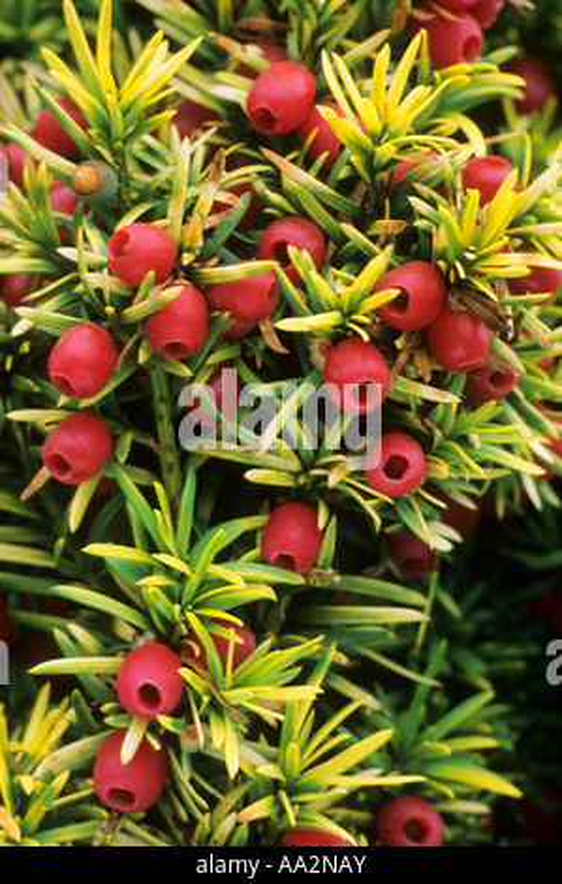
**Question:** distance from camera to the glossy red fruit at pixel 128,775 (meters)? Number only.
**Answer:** 0.174

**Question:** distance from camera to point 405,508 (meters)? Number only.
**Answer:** 0.183

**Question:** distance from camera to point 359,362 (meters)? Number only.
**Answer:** 0.169

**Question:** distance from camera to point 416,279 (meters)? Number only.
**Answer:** 0.169

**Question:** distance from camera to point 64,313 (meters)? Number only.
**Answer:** 0.180

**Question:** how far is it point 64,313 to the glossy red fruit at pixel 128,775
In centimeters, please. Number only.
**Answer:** 6.2

